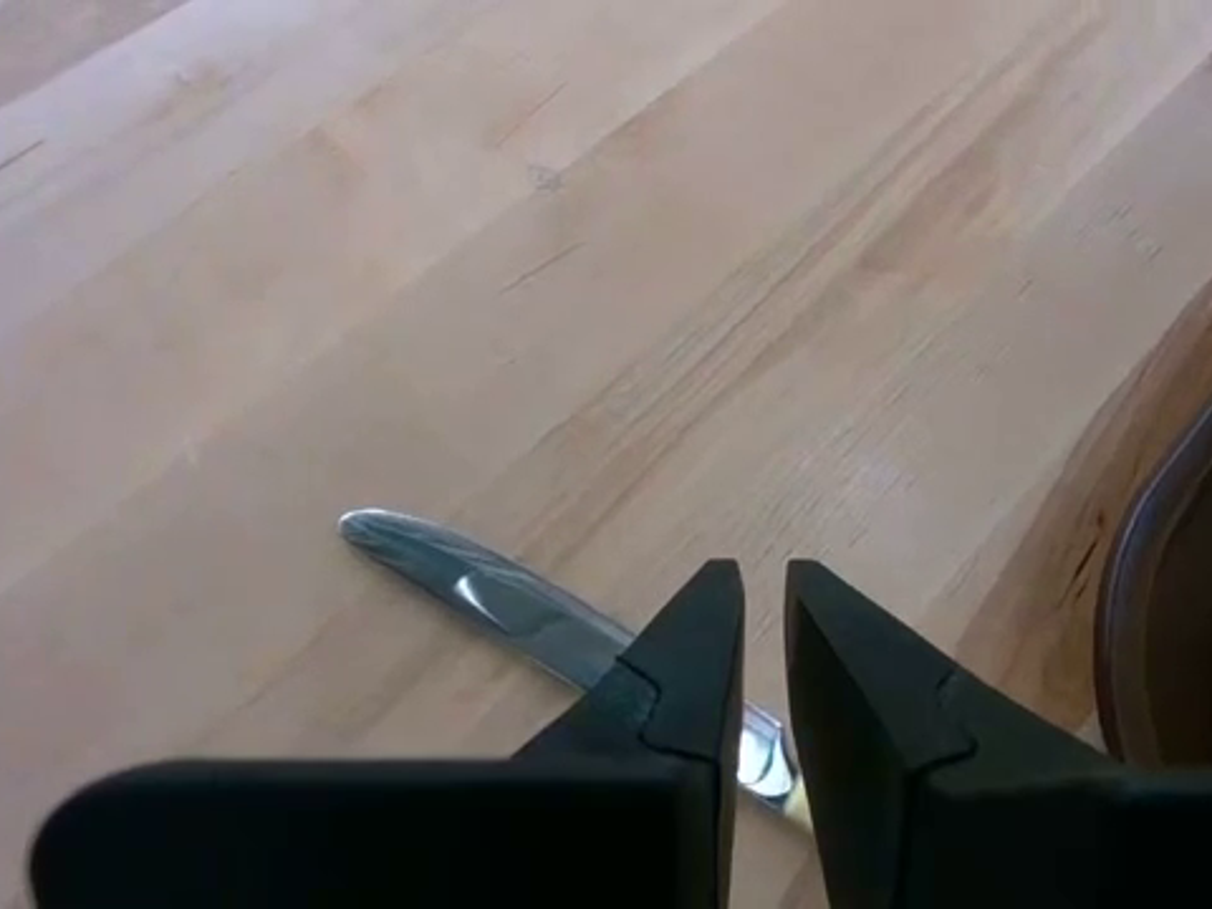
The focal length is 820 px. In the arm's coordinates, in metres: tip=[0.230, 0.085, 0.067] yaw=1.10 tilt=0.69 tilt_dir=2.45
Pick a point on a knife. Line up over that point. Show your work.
Knife: at (493, 592)
Going straight down, the gripper lands at: (688, 652)
Offset right in the image ≈ -0.042 m
Offset up in the image ≈ 0.012 m
Image right, in the arm's axes = (cos(yaw), sin(yaw)) = (cos(1.10), sin(1.10)) = (0.454, 0.891)
Image up, in the arm's axes = (-sin(yaw), cos(yaw)) = (-0.891, 0.454)
Move = offset right * image right + offset up * image up = -0.042 * (0.454, 0.891) + 0.012 * (-0.891, 0.454) = (-0.030, -0.032) m
Goal = tip + move = (0.230, 0.085) + (-0.030, -0.032) = (0.200, 0.053) m
Distance to move = sqrt((-0.030)^2 + (-0.032)^2) = 0.044 m
Lined up before the move (within 0.02 m)? 0.044 >= 0.02, so no
